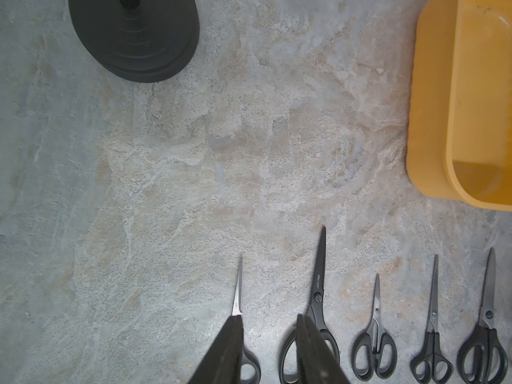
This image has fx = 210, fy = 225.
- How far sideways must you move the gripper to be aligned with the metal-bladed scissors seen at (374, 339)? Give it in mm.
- 120 mm right
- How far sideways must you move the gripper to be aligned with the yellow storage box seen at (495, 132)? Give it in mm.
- 286 mm right
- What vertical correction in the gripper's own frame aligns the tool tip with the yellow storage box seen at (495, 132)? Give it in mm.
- 32 mm up
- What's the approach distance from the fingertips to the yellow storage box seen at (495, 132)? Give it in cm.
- 21.8 cm
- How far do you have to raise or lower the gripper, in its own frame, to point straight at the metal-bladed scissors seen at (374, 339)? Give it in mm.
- 171 mm down
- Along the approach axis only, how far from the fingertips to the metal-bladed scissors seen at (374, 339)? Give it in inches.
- 3.7 in
